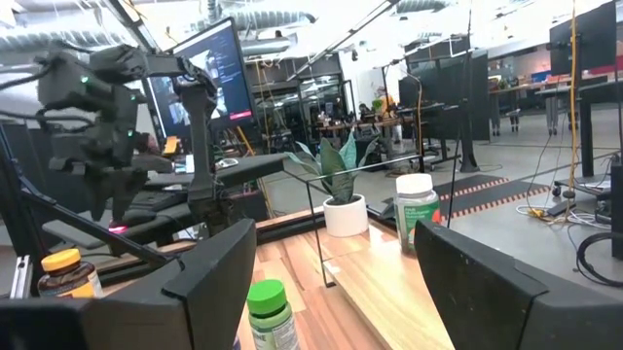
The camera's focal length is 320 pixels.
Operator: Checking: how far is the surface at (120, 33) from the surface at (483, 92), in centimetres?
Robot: 451.3
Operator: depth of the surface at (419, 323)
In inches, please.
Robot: 12.9
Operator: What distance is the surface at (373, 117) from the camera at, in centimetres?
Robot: 453.6
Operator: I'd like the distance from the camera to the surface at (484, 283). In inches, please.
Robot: 2.8
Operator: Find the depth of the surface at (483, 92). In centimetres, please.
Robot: 391.9
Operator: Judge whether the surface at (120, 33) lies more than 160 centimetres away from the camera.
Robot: yes
